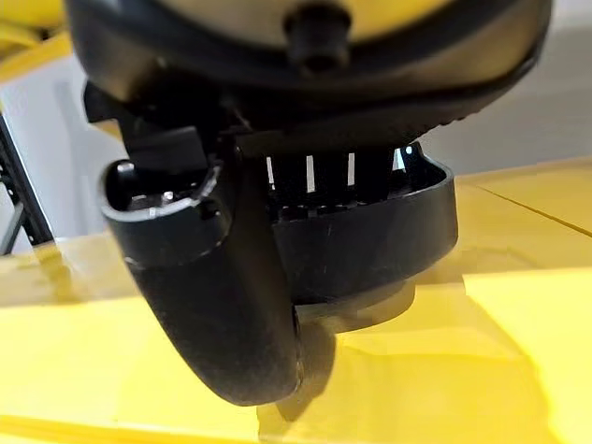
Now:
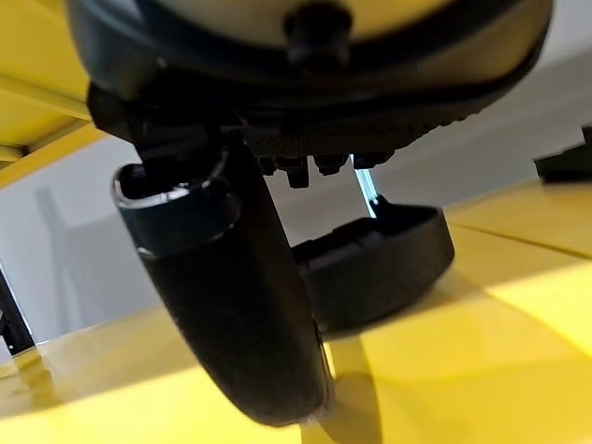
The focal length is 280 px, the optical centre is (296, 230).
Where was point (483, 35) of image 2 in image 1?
on the gripper
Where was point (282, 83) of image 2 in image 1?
on the gripper
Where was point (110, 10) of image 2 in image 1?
on the gripper
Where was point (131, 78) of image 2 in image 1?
on the gripper
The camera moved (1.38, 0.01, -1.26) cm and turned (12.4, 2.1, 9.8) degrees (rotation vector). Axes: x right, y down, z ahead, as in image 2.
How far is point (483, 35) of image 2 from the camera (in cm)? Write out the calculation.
Same point in image 1: it moves with the camera, so can't triangulate
Depth ≈ 4.4 cm
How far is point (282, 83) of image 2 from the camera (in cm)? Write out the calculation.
Same point in image 1: it moves with the camera, so can't triangulate
Depth ≈ 5.2 cm
